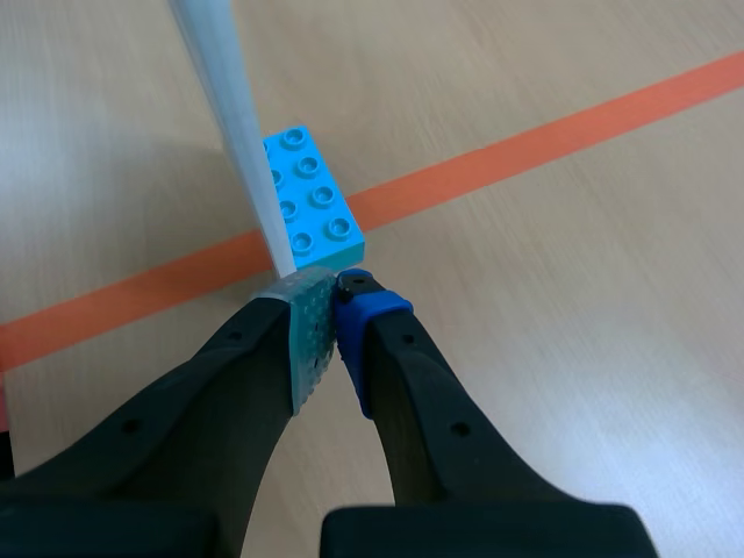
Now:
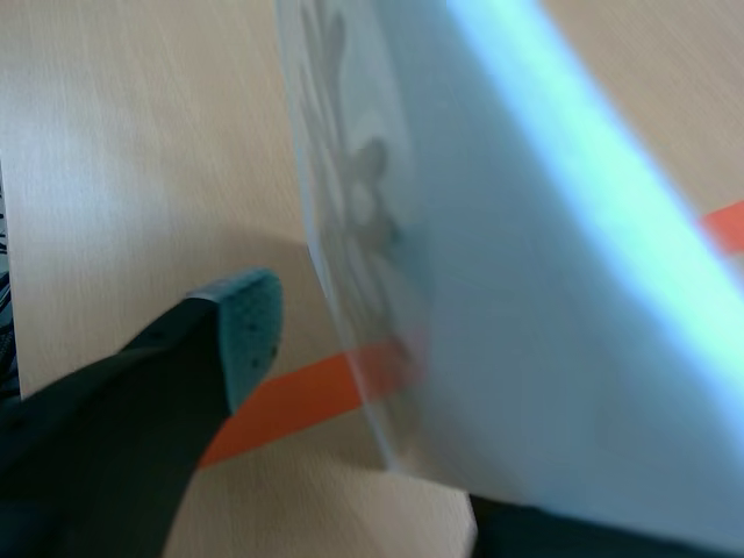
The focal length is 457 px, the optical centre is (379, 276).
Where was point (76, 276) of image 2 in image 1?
[31, 181]
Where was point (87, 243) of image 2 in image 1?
[40, 155]
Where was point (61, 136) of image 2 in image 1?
[14, 70]
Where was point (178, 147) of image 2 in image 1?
[117, 75]
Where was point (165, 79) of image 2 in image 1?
[106, 19]
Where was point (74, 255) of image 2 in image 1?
[30, 165]
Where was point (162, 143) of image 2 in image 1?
[103, 72]
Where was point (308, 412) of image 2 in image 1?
[222, 277]
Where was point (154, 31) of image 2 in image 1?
out of view
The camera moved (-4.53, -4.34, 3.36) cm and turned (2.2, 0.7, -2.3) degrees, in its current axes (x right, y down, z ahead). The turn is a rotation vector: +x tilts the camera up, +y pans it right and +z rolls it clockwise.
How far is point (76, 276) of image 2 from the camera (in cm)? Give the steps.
Same point in image 1: (31, 181)
Lens distortion: small
Without the rotation = (31, 181) rotated by (-2.2, -0.7, 2.3) degrees = (29, 184)
Parallax in y = 184 - 276 = -92 px
Pixels from centre = 184 - 276 = -92 px
Depth = (focal length · move down - pixels from centre · move ahead) / parallax = (457 · (-4.34) - (-92) · 3.36) / (-92) = (-1983.38 - (-309.12)) / (-92) = -1674.26 / (-92) = 18.2 cm
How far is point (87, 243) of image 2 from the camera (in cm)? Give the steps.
Same point in image 1: (40, 155)
Lens distortion: small
Without the rotation = (40, 155) rotated by (-2.2, -0.7, 2.3) degrees = (40, 159)
Parallax in y = 159 - 243 = -84 px
Pixels from centre = 159 - 276 = -117 px
Depth = (focal length · move down - pixels from centre · move ahead) / parallax = (457 · (-4.34) - (-117) · 3.36) / (-84) = (-1983.38 - (-393.12)) / (-84) = -1590.26 / (-84) = 18.9 cm
